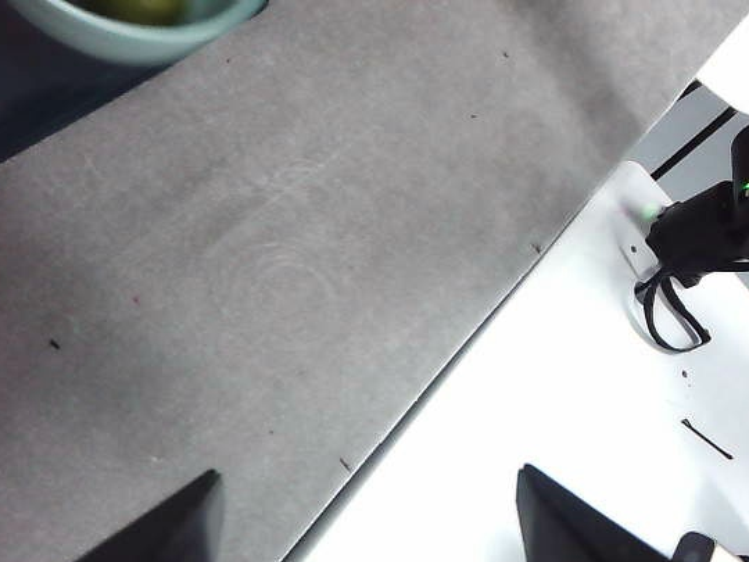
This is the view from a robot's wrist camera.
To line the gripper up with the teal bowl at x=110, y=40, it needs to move 11.4 centimeters to the left.
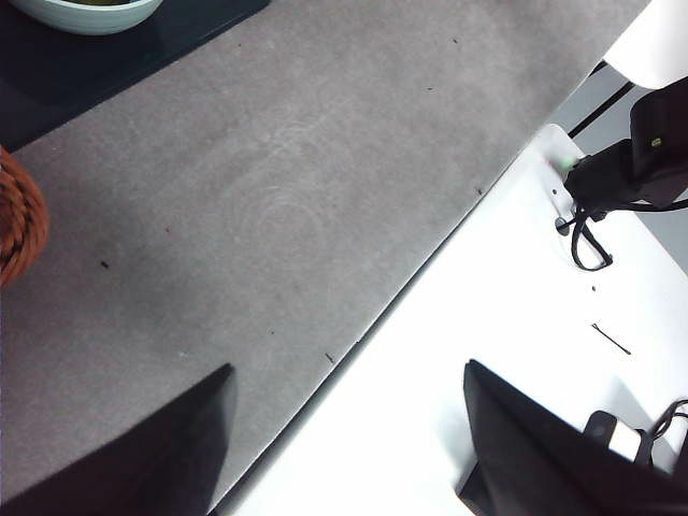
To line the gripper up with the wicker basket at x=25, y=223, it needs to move 15.6 centimeters to the left.
